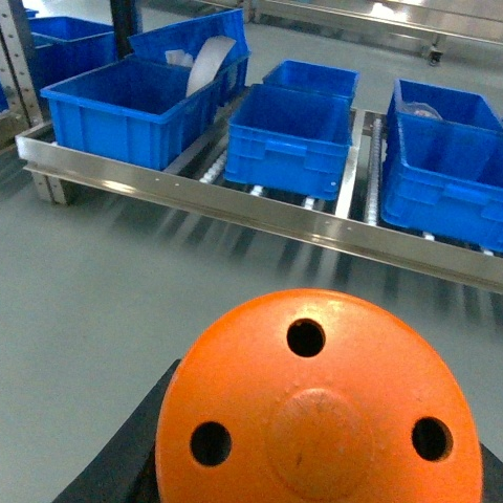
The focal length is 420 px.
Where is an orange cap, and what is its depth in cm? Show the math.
Location: (320, 405)
Edges: (165, 396), (463, 396)
Apparent size = 463 - 165 = 298 px
Real size ~ 5.1 cm
Distance = focal length * real size / apparent size = 420 * 5.1 / 298 = 7.2 cm
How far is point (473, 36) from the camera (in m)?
0.733
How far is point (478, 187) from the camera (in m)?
0.967
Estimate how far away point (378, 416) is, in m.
0.069
